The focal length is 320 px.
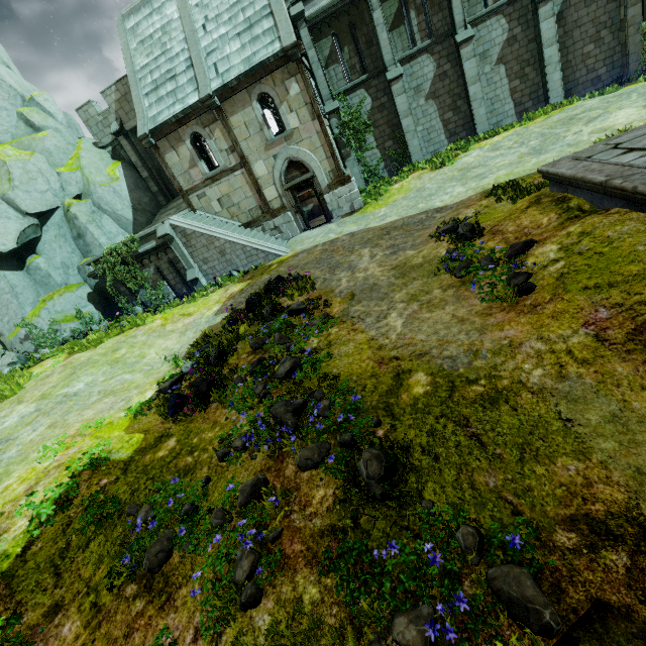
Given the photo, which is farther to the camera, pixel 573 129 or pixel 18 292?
pixel 18 292

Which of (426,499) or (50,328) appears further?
(50,328)

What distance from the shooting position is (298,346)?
7.53 meters

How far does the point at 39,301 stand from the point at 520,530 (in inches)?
934

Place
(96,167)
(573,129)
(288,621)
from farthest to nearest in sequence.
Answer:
(96,167)
(573,129)
(288,621)

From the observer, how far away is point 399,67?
57.3 feet

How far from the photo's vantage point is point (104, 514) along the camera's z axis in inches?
209

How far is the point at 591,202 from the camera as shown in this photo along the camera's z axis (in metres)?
6.48

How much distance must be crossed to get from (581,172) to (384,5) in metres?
16.9

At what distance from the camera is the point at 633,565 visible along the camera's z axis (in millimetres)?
2539

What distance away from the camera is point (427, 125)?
18.8m

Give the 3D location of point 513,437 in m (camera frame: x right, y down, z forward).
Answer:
(2.22, 1.34, 3.77)

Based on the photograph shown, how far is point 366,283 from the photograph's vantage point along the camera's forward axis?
916cm

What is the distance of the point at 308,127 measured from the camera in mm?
15562

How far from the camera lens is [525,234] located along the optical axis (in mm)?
7109

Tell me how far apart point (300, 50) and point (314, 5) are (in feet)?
18.0

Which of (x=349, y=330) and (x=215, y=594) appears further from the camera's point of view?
(x=349, y=330)

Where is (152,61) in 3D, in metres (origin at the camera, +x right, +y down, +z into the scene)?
(-8.56, -13.19, 16.27)

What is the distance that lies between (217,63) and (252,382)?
16.0 meters

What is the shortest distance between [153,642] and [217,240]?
15.0 m

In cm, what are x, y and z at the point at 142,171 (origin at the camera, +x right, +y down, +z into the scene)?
(-1193, -1006, 2139)

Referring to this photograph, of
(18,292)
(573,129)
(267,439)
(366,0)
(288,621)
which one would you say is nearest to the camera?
(288,621)

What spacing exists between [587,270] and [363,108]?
59.5 ft
